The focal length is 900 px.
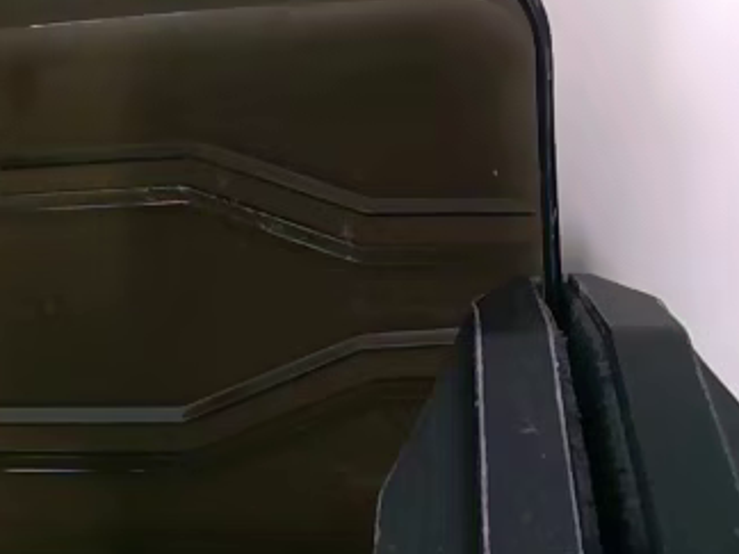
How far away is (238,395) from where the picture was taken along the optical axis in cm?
10.7

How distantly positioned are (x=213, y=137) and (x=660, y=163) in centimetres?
5.6

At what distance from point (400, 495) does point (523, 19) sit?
0.068 meters

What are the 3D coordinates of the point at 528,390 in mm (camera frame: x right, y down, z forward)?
(12, 9, 70)

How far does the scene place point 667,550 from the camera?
5.8 centimetres

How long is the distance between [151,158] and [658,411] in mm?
73

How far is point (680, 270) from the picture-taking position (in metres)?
0.109

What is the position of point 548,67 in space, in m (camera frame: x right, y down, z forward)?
(0.022, -0.026, 0.110)

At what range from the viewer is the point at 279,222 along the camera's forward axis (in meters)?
0.109

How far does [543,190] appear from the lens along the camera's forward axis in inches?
4.25

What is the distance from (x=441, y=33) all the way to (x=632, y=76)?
25 millimetres

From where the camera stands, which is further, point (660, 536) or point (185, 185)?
point (185, 185)

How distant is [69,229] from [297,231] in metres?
0.031

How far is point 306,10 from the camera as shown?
4.43 inches

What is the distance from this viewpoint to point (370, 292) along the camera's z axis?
10.6cm

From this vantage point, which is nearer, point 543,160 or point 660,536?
point 660,536

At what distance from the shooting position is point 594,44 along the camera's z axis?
111mm

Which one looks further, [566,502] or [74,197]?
[74,197]

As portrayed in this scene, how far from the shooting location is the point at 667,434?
65 mm

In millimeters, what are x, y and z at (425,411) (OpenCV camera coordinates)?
(5, 11, 72)
